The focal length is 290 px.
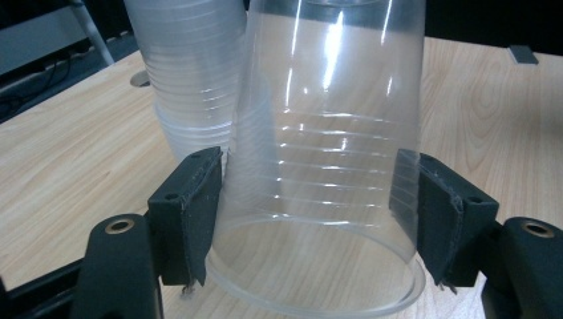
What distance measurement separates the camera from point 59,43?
1402 mm

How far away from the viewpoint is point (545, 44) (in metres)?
0.377

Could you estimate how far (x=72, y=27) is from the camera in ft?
4.657

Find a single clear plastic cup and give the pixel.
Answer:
(325, 165)

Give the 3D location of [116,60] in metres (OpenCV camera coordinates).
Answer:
(-1.093, -0.658, 1.904)

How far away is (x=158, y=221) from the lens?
72 mm

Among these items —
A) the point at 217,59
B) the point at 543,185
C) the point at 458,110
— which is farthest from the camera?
the point at 458,110

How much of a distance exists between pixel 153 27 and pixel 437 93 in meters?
0.296

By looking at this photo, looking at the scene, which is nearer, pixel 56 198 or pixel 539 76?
pixel 56 198

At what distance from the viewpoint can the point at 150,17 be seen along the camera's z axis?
12.4cm

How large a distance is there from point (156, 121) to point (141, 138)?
2.9cm

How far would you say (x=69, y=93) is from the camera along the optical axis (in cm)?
37.6

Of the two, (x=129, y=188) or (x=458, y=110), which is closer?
(x=129, y=188)

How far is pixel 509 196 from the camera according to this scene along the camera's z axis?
21.6cm

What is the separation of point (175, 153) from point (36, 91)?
199.4cm

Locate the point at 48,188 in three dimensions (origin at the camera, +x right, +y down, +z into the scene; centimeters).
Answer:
(-21.1, 2.6, 26.0)

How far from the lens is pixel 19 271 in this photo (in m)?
0.204

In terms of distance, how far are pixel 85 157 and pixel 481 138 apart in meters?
0.379
